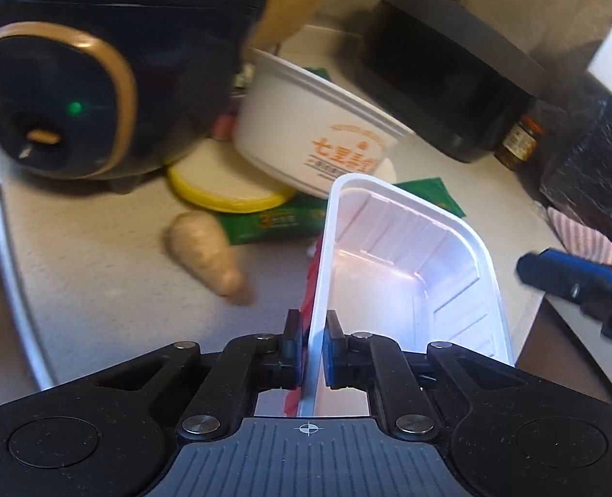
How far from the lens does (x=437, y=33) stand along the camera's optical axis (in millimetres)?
470

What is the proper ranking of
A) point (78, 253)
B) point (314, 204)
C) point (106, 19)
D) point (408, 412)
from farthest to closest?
point (314, 204), point (78, 253), point (106, 19), point (408, 412)

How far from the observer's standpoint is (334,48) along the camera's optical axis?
26.69 inches

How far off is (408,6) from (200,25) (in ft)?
1.56

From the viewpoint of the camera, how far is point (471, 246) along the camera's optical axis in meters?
0.21

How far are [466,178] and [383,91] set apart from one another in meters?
0.21

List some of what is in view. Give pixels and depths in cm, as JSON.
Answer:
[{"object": "ginger root", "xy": [205, 250], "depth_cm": 21.0}, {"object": "yellow lid", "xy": [224, 183], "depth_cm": 26.3}, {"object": "black appliance", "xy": [447, 71], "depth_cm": 49.1}, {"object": "striped cloth", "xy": [583, 236], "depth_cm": 50.9}, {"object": "white paper bowl", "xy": [306, 139], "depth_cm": 23.0}, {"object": "jar", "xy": [520, 139], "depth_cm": 63.4}]

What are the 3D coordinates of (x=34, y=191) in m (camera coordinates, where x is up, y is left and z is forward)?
(0.039, 0.203, 0.212)

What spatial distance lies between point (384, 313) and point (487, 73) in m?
0.46

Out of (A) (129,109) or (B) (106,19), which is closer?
(B) (106,19)

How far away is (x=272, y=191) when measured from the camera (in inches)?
10.60

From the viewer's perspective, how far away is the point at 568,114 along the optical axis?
0.55m

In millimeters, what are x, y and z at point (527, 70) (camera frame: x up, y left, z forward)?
(276, -350, 440)

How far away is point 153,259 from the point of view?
0.740ft

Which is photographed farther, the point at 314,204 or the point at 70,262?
the point at 314,204

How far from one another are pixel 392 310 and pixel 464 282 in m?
0.05

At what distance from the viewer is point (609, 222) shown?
49.5 cm

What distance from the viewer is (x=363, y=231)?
21.9 cm
